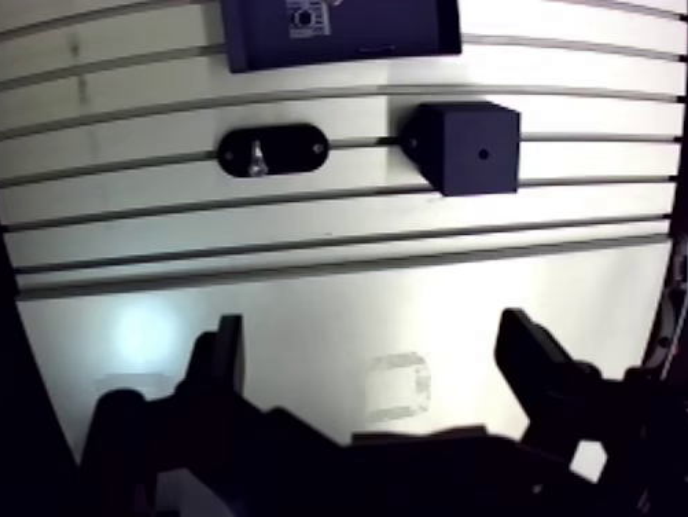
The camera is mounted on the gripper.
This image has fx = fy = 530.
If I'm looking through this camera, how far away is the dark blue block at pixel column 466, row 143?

Relative to the camera, the dark blue block at pixel column 466, row 143 sits at a depth of 44 cm.

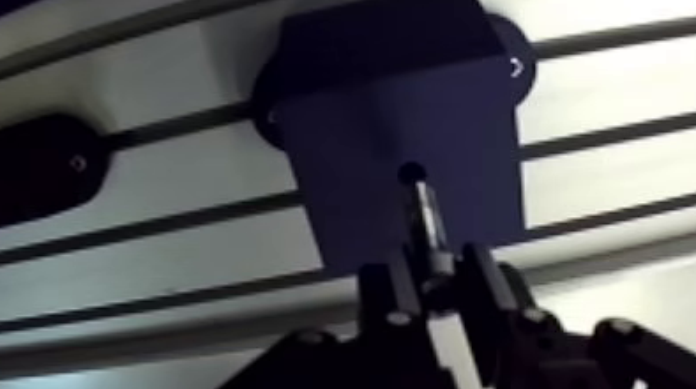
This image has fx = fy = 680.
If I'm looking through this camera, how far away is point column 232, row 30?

Relative to the camera, point column 232, row 30 sits at a depth of 26 cm.

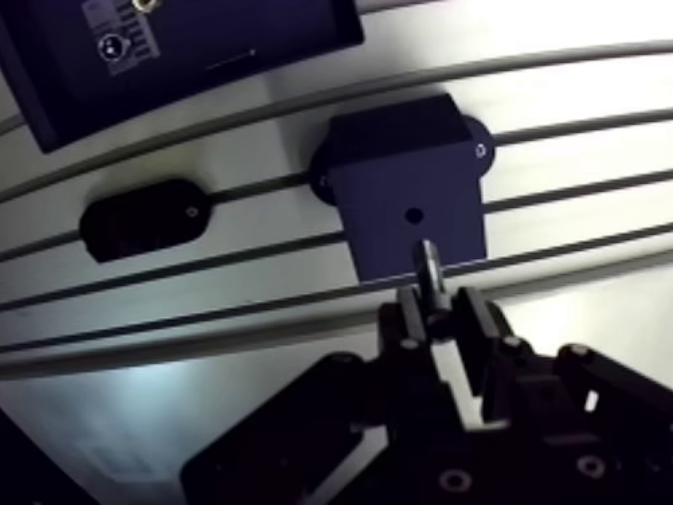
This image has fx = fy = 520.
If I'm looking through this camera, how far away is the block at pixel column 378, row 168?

Relative to the camera, the block at pixel column 378, row 168 sits at a depth of 25 cm.

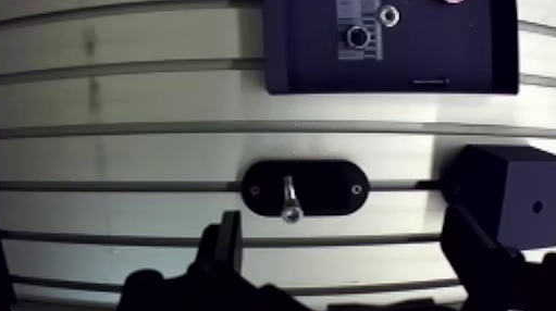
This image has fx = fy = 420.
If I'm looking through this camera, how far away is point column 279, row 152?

Relative to the camera, point column 279, row 152 sits at a depth of 34 cm.

